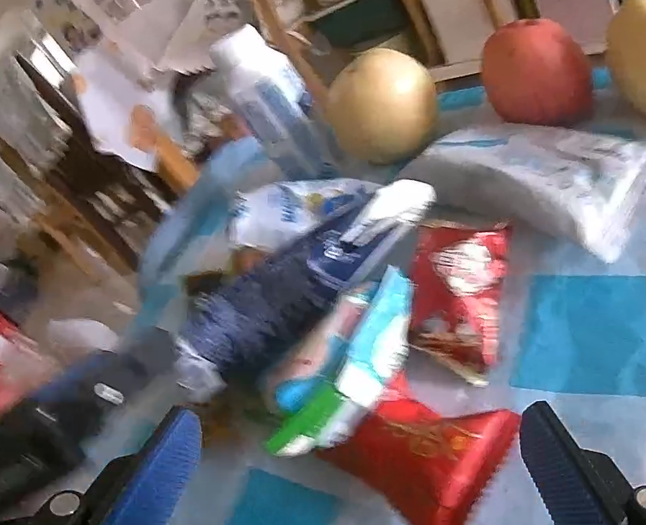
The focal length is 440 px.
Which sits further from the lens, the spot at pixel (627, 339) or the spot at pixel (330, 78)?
The spot at pixel (330, 78).

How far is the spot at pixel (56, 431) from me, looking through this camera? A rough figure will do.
10 cm.

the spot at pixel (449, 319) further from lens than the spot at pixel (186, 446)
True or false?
True.

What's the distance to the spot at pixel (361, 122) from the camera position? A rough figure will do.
29 cm.

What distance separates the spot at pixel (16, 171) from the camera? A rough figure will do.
133 cm.

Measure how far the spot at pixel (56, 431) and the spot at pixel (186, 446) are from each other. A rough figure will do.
4 cm.

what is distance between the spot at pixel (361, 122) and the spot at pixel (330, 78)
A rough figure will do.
127 cm.

